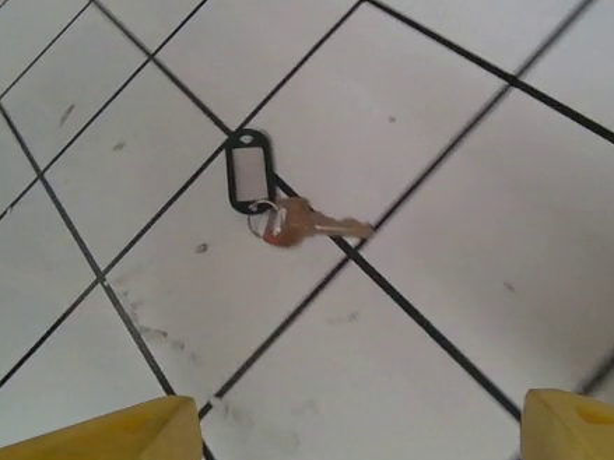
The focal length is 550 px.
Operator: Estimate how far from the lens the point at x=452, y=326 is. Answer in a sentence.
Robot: The camera is separated from the point at x=452, y=326 by 20.3 centimetres.
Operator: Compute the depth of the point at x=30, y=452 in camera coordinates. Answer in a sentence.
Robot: Measured from the camera, the point at x=30, y=452 is 7.4 centimetres away.
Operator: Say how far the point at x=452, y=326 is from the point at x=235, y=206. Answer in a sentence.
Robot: Going straight from the point at x=452, y=326 to the point at x=235, y=206 covers 11.5 centimetres.
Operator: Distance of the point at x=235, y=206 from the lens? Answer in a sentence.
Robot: From the lens, the point at x=235, y=206 is about 26.2 centimetres away.
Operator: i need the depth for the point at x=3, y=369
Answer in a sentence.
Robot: The distance from the camera to the point at x=3, y=369 is 30.3 centimetres.
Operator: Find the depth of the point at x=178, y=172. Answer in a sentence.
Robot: The photo places the point at x=178, y=172 at a depth of 29.8 centimetres.
